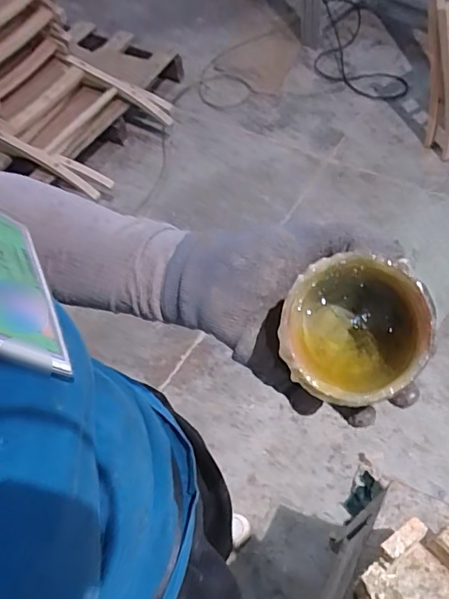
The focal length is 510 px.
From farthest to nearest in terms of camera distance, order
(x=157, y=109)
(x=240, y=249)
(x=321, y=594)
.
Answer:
(x=157, y=109), (x=321, y=594), (x=240, y=249)

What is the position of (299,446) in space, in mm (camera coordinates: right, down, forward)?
(207, 407, 1335)

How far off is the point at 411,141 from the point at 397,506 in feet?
5.986

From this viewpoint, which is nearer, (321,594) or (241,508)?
(321,594)

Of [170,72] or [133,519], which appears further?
[170,72]

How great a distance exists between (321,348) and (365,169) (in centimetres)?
196.9

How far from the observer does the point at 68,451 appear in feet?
0.809

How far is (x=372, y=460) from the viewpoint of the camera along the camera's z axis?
1.253m

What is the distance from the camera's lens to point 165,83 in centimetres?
266.1

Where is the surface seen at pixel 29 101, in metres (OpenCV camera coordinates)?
(-0.820, -0.809, 2.531)

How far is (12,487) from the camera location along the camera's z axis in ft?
0.724

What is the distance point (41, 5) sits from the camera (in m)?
2.603

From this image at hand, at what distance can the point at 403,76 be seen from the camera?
236.0 centimetres

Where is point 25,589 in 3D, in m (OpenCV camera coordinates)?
(-0.085, 0.123, 0.205)

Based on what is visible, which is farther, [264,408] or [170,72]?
[170,72]

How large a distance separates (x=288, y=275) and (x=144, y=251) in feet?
0.322

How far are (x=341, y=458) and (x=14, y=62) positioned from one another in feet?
7.616

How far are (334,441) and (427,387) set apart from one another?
0.333 metres

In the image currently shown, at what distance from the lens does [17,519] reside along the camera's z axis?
21.6cm

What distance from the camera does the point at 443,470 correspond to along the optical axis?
1.237 m

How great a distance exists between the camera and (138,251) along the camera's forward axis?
13.75 inches

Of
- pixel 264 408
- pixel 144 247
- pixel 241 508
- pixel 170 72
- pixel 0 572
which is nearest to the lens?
pixel 0 572

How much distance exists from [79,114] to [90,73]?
165 millimetres
